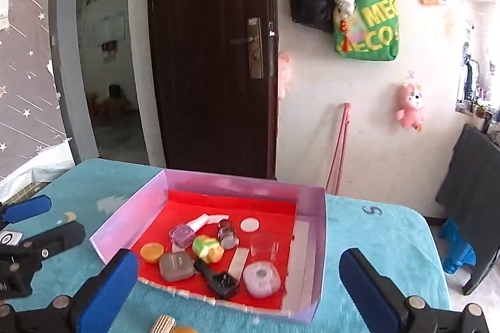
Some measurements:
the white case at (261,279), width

4.7 cm

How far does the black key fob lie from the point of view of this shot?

30.4 cm

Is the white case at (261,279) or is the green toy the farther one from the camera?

The green toy

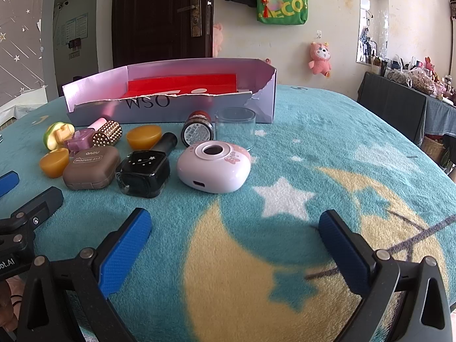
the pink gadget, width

5.0 cm

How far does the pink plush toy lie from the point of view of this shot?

113.9 cm

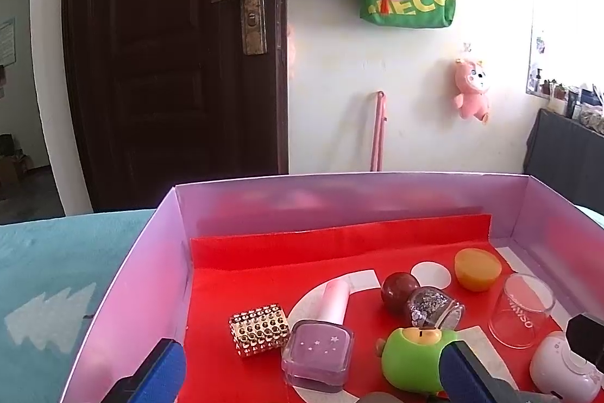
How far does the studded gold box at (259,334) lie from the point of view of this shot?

17.9 cm

